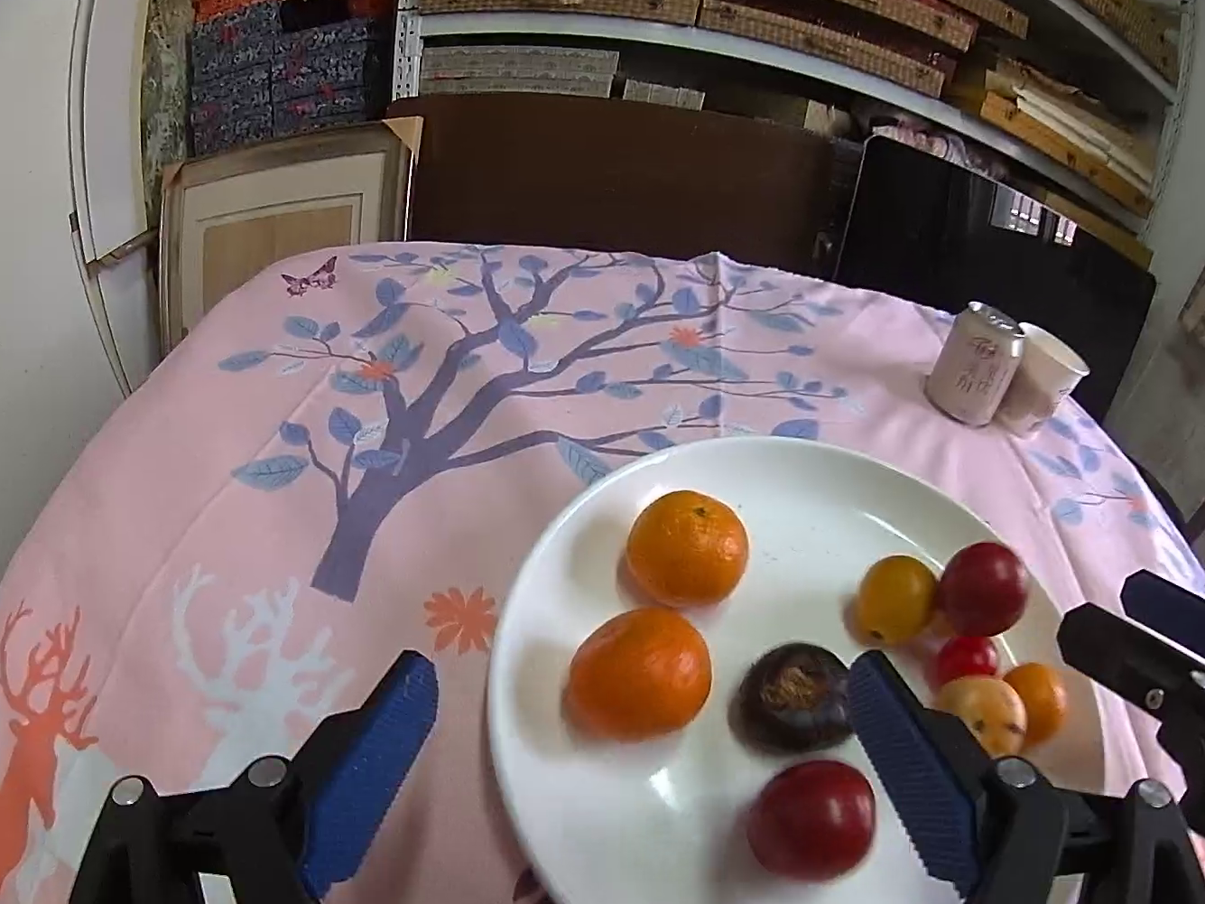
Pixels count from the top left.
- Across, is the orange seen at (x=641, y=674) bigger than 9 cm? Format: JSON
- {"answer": false}
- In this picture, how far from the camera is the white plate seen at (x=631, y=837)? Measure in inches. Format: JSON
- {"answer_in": 6.0}
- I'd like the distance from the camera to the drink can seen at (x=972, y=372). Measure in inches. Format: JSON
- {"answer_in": 14.7}
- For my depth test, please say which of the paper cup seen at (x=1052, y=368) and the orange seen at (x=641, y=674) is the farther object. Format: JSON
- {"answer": "paper cup"}
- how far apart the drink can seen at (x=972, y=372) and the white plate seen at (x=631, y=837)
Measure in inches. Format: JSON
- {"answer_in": 15.8}
